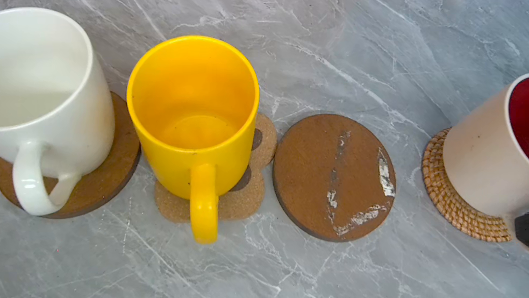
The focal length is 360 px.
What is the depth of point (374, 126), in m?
0.359
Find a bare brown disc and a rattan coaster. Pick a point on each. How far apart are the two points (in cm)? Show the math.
Bare brown disc: pixel (331, 176), depth ≈ 31.5 cm
Rattan coaster: pixel (446, 192), depth ≈ 32.9 cm
Gap across the image ≈ 10.7 cm
Depth gap = 32.9 − 31.5 = 1.4 cm
Distance = √(gap across the image² + depth gap²) = √(10.7² + 1.4²) = 10.8 cm
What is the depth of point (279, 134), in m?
0.340
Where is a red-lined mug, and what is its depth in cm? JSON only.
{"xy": [502, 153], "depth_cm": 24.8}
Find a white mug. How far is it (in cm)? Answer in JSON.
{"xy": [22, 87], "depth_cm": 25.9}
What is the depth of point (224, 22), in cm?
39.6
